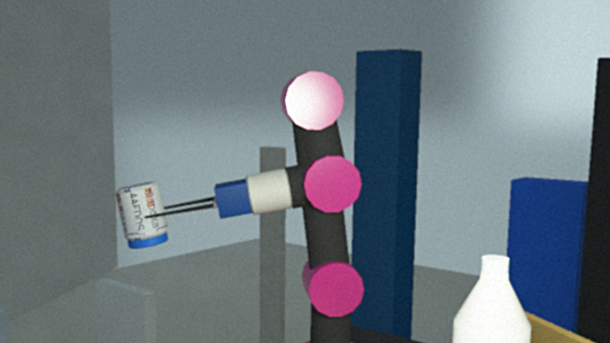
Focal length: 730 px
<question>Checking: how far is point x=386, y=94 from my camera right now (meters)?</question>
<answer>2.40</answer>
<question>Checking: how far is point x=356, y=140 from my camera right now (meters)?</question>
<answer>2.48</answer>
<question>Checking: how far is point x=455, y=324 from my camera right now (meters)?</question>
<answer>0.87</answer>
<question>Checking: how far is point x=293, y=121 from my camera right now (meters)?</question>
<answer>1.26</answer>
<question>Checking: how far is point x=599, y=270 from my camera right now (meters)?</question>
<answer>2.63</answer>
